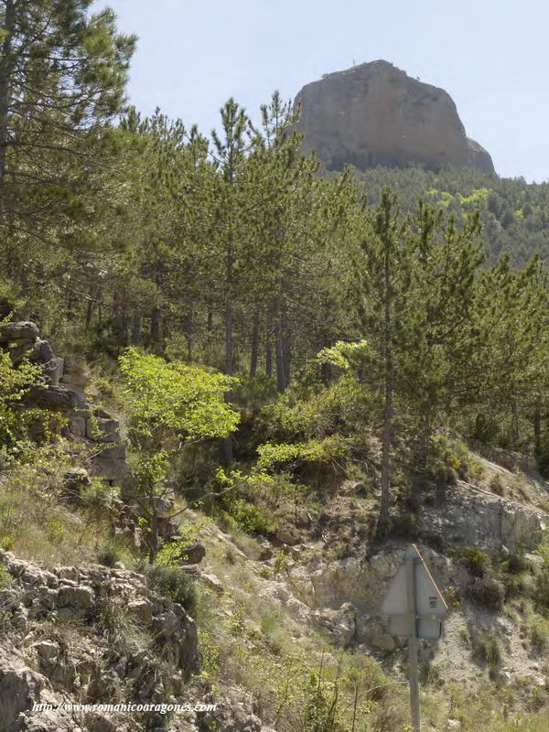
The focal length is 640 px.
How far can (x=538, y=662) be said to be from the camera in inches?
533

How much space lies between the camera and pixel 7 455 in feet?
26.5

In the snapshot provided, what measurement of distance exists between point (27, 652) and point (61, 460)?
343 cm

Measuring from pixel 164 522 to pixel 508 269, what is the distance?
15334 millimetres

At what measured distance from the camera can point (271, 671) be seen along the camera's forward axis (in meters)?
8.72

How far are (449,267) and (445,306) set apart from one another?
1.20 metres

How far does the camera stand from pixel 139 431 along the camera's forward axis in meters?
8.84

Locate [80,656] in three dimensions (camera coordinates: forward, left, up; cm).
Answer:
(588, 179, -267)

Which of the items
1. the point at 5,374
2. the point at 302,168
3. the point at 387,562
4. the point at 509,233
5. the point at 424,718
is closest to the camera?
the point at 5,374

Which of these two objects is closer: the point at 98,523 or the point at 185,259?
the point at 98,523

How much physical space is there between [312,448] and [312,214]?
1058cm

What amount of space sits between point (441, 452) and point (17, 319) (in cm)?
1225

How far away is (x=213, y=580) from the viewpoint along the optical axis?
1097 centimetres

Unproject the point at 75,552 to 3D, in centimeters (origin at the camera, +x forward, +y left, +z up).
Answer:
(732, 227, -213)

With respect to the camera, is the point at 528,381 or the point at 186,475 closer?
the point at 186,475

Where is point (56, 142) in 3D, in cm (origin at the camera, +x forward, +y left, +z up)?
(1334, 455, 466)

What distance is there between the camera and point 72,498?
934cm

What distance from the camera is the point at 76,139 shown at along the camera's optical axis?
12820mm

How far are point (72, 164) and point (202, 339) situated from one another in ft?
51.0

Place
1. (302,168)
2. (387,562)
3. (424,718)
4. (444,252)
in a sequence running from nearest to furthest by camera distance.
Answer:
(424,718) → (387,562) → (444,252) → (302,168)

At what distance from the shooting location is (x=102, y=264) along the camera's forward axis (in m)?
14.3

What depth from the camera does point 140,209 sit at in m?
22.0

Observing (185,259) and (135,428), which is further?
(185,259)
